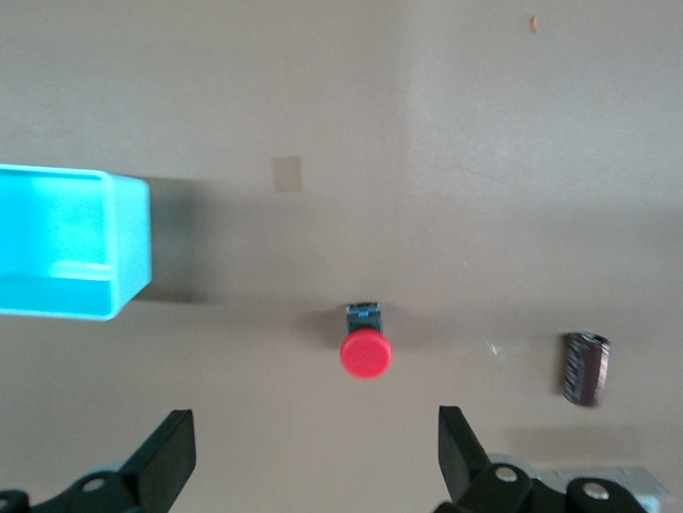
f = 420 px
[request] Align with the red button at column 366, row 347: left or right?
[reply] Right, that's it.
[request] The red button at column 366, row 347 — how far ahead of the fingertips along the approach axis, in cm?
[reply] The red button at column 366, row 347: 13.9 centimetres.
